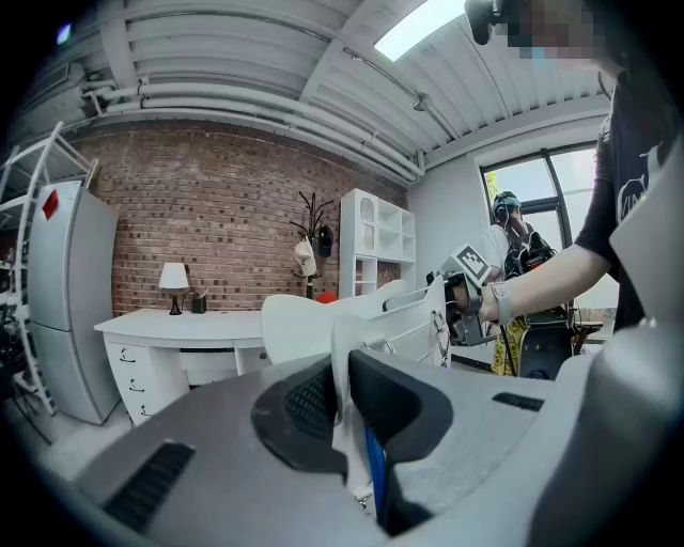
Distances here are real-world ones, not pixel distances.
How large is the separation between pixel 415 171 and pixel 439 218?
0.729 metres

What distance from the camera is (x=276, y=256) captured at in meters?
1.389

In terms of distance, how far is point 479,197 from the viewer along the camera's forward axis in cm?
148.4

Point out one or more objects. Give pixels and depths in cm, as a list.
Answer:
- backpack (322, 322): 15.1 cm

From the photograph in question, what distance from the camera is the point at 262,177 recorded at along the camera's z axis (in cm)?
129.5

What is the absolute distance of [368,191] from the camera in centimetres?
197.3

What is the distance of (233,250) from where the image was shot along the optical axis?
1.193m

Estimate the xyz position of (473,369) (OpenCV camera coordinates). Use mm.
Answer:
(1508, 1117, 1407)

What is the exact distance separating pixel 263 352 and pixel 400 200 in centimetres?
263.4

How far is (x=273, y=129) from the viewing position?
1279mm

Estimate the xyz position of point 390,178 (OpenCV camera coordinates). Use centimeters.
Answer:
(71.7, -144.8, 222.4)

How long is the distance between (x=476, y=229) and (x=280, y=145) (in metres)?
2.375

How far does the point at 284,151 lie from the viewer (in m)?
1.392

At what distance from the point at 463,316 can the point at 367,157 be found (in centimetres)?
217.0

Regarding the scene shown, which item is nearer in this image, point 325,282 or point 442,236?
point 325,282

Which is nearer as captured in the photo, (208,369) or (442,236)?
(208,369)

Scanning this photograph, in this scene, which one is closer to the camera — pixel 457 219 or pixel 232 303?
pixel 232 303

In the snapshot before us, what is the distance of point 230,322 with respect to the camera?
0.904 meters
